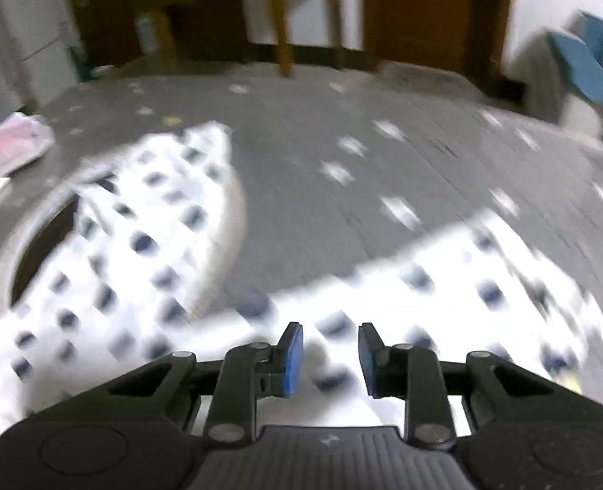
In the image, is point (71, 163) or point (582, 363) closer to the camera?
point (582, 363)

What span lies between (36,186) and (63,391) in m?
0.333

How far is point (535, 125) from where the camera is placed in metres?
0.354

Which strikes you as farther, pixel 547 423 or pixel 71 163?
pixel 71 163

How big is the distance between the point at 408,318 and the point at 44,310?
0.302 metres

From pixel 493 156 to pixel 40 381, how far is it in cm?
46.6

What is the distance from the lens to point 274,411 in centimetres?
18.5

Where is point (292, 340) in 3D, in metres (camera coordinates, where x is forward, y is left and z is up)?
(0.111, 0.003, -0.031)

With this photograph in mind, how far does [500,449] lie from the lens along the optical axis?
0.151 feet

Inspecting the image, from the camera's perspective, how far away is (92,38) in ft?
8.959

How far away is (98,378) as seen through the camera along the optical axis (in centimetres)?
20.7

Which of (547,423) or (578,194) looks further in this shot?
(578,194)

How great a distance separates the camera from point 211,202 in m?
0.315

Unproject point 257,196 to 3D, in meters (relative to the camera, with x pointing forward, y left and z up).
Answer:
(0.309, 0.039, 0.043)

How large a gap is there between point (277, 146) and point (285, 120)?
5.3 cm

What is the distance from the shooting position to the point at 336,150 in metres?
0.342

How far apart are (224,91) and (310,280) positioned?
1.160ft

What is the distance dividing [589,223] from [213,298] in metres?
0.334

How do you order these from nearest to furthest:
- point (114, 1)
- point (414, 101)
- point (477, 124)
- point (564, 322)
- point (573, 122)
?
1. point (564, 322)
2. point (477, 124)
3. point (414, 101)
4. point (573, 122)
5. point (114, 1)

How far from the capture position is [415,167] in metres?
0.313

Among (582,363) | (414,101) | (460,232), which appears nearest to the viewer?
(582,363)

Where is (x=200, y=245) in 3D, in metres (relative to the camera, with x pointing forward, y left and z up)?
(0.279, 0.083, -0.001)

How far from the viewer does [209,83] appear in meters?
0.500
